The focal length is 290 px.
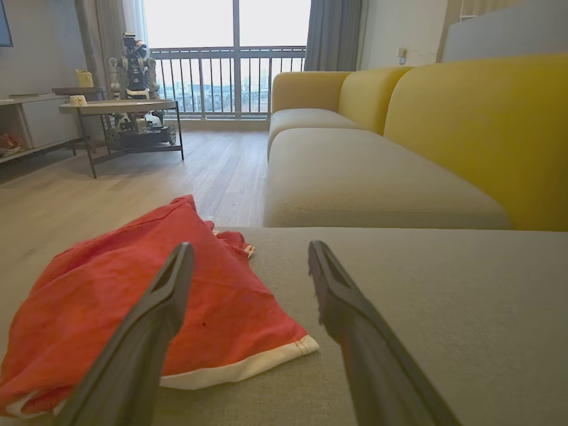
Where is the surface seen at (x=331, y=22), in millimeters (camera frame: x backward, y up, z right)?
(-3377, 2145, 522)

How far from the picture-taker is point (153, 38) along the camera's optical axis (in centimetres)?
357.1

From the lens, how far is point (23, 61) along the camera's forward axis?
2153mm

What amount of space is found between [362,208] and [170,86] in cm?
394.4

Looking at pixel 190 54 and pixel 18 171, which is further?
pixel 190 54

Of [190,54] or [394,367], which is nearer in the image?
[394,367]

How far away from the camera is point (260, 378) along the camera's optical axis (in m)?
0.23

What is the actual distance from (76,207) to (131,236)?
149.0cm

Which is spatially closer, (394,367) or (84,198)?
(394,367)

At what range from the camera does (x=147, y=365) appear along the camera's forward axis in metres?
0.06

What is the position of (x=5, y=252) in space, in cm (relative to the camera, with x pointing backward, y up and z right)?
(-101.0, -15.8, -111.8)

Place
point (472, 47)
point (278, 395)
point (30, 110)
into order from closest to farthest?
point (278, 395), point (472, 47), point (30, 110)

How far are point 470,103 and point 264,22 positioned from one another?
3361mm

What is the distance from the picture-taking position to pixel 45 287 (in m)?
0.22

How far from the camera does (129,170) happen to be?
2.04 meters

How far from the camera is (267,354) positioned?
242 mm

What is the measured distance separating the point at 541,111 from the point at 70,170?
253.5cm

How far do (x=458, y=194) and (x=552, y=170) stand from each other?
182mm

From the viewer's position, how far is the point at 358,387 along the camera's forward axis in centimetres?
6.8

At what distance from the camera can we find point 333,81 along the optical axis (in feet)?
8.98

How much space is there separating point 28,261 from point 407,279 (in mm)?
1283

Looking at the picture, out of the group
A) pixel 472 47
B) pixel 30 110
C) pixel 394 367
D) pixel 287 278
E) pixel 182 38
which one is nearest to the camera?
pixel 394 367

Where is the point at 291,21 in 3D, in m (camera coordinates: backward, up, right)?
(-3.553, 2.295, 0.092)
